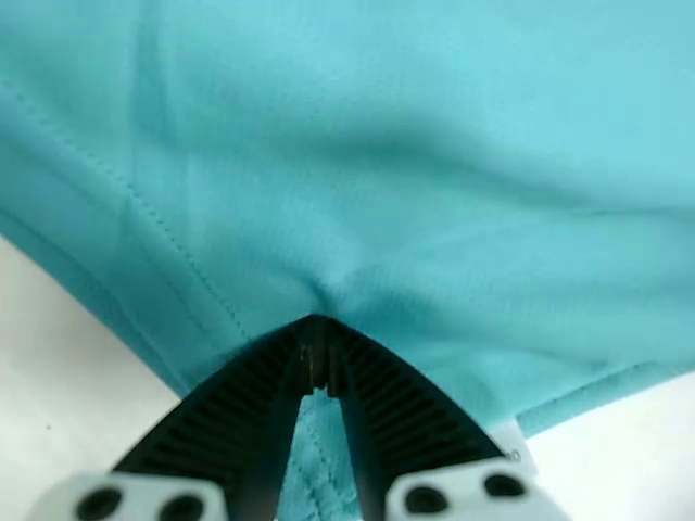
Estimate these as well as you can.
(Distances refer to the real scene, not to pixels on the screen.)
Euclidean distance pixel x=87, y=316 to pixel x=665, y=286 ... 14 cm
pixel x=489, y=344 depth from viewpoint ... 13 cm
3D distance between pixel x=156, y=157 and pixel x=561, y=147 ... 9 cm
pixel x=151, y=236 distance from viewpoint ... 11 cm
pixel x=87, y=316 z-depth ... 11 cm
